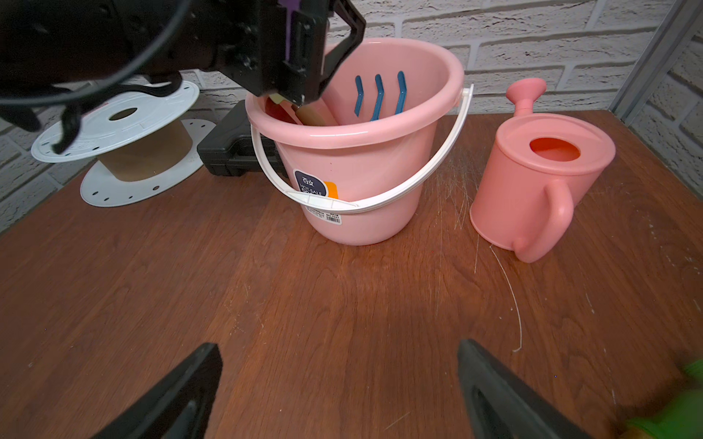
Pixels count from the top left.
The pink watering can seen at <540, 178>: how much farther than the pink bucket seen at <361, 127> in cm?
4.7 cm
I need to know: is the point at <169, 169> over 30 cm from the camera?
yes
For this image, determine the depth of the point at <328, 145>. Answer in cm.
18.1 cm
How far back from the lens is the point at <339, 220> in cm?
27.5 cm
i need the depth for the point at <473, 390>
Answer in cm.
8.7 cm
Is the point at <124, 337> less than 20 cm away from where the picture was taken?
no
